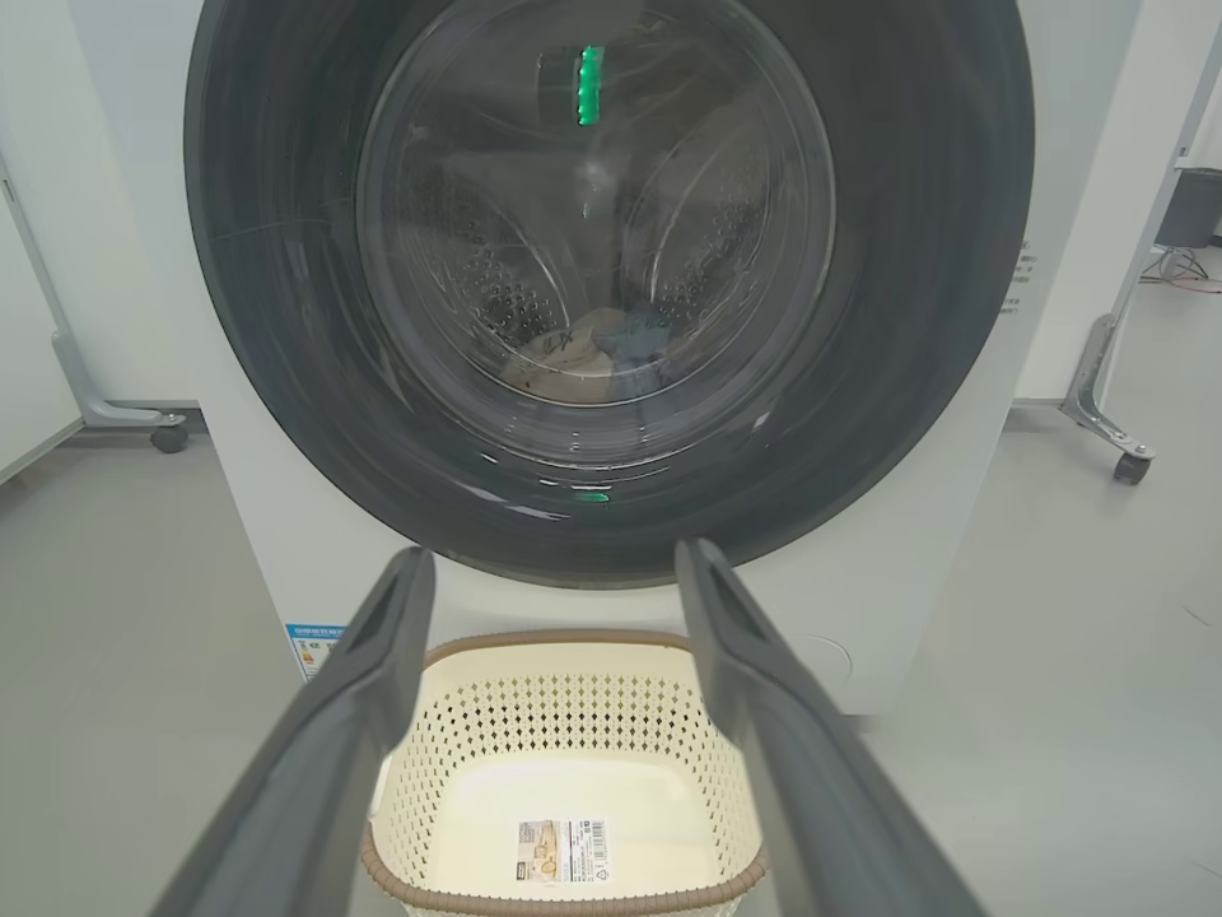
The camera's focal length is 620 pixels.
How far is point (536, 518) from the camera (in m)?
0.465
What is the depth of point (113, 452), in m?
1.197
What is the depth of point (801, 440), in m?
0.423
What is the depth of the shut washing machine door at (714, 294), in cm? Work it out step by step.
Real size ≈ 48.8 cm
Edge pixels: (210, 294), (1002, 294)
Apparent size = 1002 - 210 = 792 px
Depth = focal length · real size / apparent size = 620 · 48.8 / 792 = 38.2 cm
